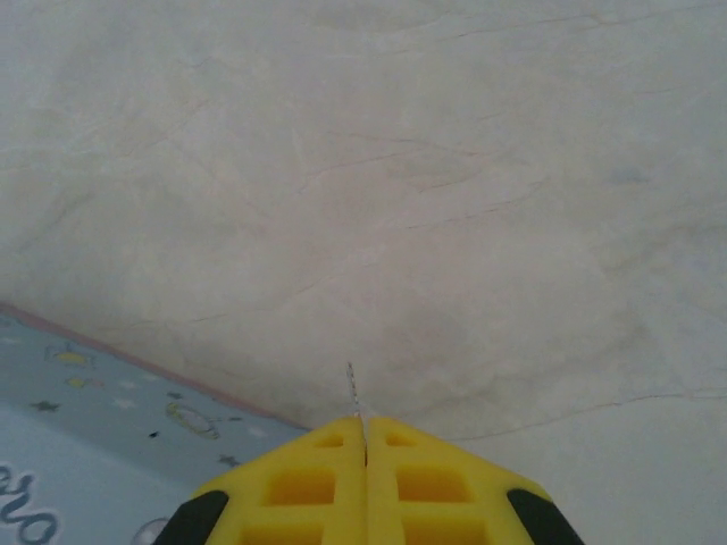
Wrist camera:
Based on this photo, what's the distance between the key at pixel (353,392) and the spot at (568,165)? They're about 11 cm apart.
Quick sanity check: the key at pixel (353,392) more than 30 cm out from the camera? Nope
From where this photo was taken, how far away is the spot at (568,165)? Roughly 16 cm.
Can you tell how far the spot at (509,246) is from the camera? Roughly 16 cm from the viewpoint.
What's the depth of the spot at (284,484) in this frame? Looks like 7 cm.
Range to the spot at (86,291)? The camera is 18 cm from the spot at (86,291).
